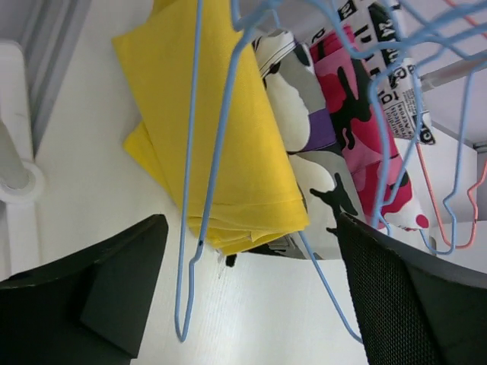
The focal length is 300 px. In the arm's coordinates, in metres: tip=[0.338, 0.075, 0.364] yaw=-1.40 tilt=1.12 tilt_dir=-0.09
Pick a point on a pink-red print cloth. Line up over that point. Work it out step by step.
Pink-red print cloth: at (344, 77)
Spot straight below the gripper: (146, 232)
Error right in the image ≈ 0.185 m
Error up in the image ≈ 0.181 m
Image right, in the arm's axes = (cos(yaw), sin(yaw)) = (cos(-1.40), sin(-1.40)) = (0.170, -0.985)
Image up, in the arm's axes = (-sin(yaw), cos(yaw)) = (0.985, 0.170)
Move = error right × image right + error up × image up = 0.185 × (0.170, -0.985) + 0.181 × (0.985, 0.170) = (0.210, -0.151) m
Goal = tip + move = (0.338, 0.075) + (0.210, -0.151) = (0.548, -0.076) m
Distance to move = √(0.210² + (-0.151)²) = 0.259 m
Lined up already (within 0.02 m)? 0.259 ≥ 0.02, so no
